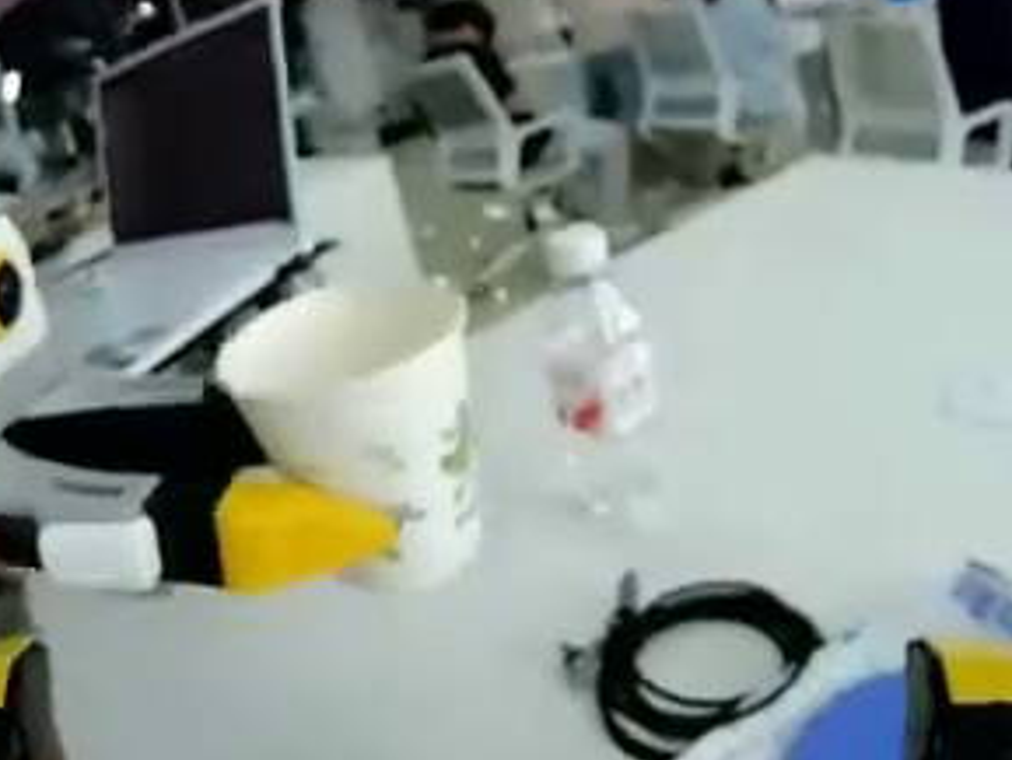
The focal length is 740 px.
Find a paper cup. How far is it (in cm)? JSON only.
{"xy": [320, 404], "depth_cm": 18.0}
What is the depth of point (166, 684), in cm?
37.9
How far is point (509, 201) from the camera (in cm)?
283.8
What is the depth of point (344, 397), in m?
0.18
